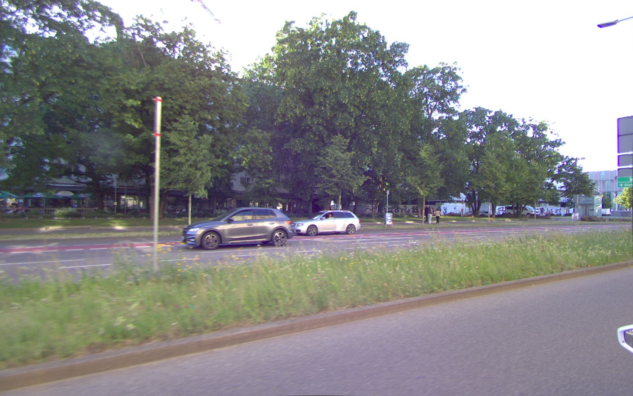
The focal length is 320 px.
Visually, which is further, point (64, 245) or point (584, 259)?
point (64, 245)

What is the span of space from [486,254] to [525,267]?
1.22m

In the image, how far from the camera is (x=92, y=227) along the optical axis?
1953cm

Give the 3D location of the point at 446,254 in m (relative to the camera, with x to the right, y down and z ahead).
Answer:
(2.68, 1.09, 6.82)

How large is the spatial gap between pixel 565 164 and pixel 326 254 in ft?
177

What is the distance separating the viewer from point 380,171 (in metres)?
34.6

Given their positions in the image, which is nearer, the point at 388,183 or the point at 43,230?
the point at 43,230

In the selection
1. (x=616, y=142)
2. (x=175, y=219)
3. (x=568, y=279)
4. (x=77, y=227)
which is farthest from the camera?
(x=175, y=219)

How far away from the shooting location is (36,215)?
24365 millimetres

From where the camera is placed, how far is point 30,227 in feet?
60.9

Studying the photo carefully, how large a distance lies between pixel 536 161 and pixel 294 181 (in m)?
34.0

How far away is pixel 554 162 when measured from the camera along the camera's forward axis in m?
47.1

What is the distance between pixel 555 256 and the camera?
25.8 ft

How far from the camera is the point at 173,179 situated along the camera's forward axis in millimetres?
19062

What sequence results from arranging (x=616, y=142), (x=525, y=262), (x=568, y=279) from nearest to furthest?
(x=568, y=279) < (x=525, y=262) < (x=616, y=142)

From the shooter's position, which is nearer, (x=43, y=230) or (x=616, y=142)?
(x=616, y=142)

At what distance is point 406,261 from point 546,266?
3.05 m

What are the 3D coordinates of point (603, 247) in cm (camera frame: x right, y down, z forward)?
(814, 128, 929)

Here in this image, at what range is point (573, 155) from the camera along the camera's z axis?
46.2 meters

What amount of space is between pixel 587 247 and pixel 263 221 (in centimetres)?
1009

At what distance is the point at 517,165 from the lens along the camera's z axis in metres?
43.1

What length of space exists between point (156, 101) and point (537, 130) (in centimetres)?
5370

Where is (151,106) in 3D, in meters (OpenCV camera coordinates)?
(-2.66, -1.43, 5.16)
